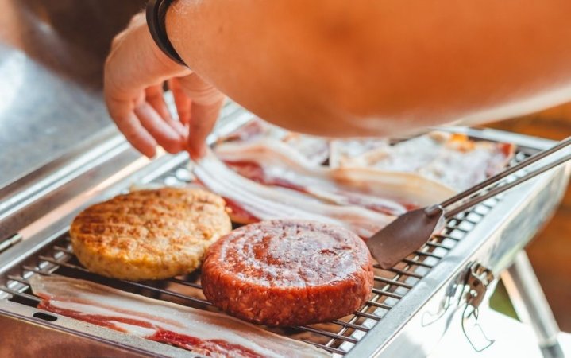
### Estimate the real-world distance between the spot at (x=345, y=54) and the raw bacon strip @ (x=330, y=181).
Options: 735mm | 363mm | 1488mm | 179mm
363mm

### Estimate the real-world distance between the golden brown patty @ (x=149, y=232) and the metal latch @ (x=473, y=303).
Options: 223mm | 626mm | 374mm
223mm

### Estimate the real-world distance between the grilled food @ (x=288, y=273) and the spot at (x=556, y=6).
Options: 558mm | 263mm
263mm

